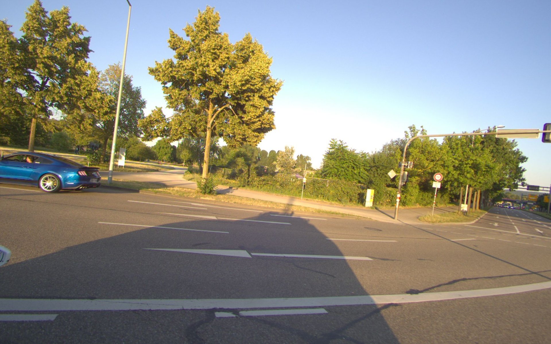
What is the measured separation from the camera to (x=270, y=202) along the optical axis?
58.9 feet

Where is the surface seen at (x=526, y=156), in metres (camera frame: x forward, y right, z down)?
(47.87, 42.20, -3.70)

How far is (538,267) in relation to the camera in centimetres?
846

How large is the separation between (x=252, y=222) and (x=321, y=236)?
2.46 meters

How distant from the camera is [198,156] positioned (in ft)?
145

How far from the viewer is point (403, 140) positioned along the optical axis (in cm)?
3381

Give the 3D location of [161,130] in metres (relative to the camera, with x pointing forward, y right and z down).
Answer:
(15.70, -6.35, -2.62)

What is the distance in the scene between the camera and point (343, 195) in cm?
2645

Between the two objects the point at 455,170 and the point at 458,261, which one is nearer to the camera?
the point at 458,261

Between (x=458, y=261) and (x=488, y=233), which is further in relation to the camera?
(x=488, y=233)

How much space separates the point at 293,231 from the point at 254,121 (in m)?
7.59

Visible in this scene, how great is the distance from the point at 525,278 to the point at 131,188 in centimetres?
1596

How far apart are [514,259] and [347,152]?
2078cm

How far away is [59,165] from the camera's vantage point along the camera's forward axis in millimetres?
10489

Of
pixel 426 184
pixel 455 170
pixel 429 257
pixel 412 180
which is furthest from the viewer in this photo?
pixel 426 184

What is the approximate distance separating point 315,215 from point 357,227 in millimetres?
3102

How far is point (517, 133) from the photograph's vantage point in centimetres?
1502

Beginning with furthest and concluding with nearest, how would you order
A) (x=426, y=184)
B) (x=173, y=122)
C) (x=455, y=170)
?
(x=426, y=184), (x=455, y=170), (x=173, y=122)

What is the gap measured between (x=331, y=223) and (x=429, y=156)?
69.5ft

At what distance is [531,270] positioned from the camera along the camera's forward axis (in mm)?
7917

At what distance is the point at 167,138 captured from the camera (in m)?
16.6

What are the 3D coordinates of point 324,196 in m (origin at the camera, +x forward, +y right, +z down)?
(25.85, 4.39, 1.44)

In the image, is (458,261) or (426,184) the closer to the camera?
(458,261)
